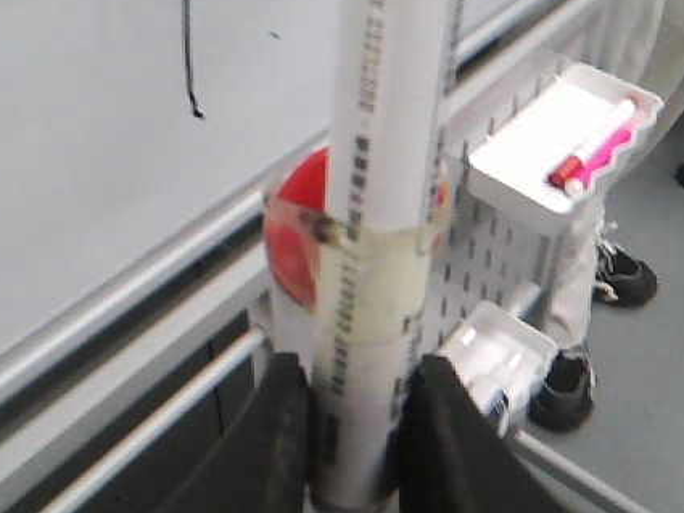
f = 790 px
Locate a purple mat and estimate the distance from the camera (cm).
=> not visible
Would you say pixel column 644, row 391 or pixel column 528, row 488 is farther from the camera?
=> pixel column 644, row 391
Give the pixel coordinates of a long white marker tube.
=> column 383, row 158
